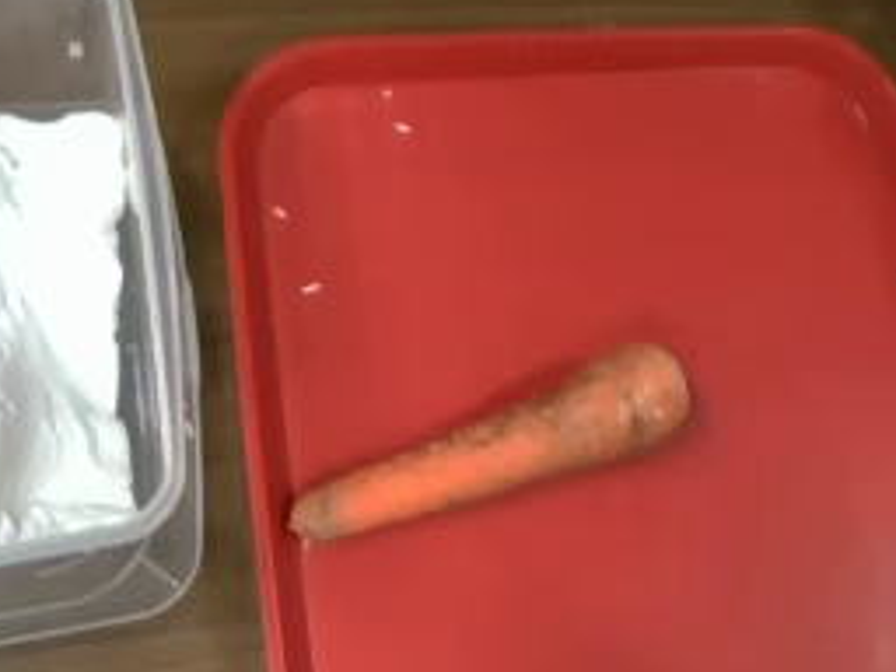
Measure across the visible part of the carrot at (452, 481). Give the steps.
Physical span ~ 13.8 cm
Endpoints: (322, 541), (684, 375)
Span in pixels = sqrt((684 - 322)**2 + (541 - 375)**2) = 398 px
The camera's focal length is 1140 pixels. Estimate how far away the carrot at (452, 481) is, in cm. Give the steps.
Distance from the camera = focal length * physical span / span in pixels = 1140 * 13.8 / 398 = 39.5 cm
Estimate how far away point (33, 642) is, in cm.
36.3
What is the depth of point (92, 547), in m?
0.323
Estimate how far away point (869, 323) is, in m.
0.475
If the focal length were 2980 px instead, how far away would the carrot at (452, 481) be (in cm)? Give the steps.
Distance from the camera = focal length * physical span / span in pixels = 2980 * 13.8 / 398 = 103.3 cm
